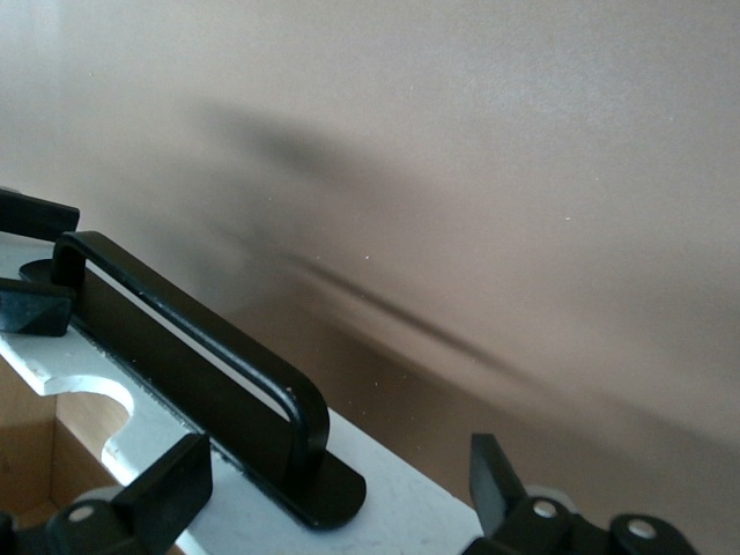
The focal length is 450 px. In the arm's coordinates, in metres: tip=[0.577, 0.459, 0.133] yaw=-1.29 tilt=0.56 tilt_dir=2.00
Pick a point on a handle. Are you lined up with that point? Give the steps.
Handle: pixel (195, 335)
Spot straight below the gripper: (343, 442)
Offset right in the image ≈ -0.050 m
Offset up in the image ≈ 0.039 m
Image right, in the arm's axes = (cos(yaw), sin(yaw)) = (cos(-1.29), sin(-1.29)) = (0.277, -0.961)
Image up, in the arm's axes = (-sin(yaw), cos(yaw)) = (0.961, 0.277)
Move = offset right · image right + offset up · image up = -0.050 · (0.277, -0.961) + 0.039 · (0.961, 0.277) = (0.024, 0.059) m
Goal = tip + move = (0.577, 0.459) + (0.024, 0.059) = (0.601, 0.518) m
Length of the move = √(0.024² + 0.059²) = 0.064 m
Lined up (within 0.02 m)? 0.064 ≥ 0.02, so no
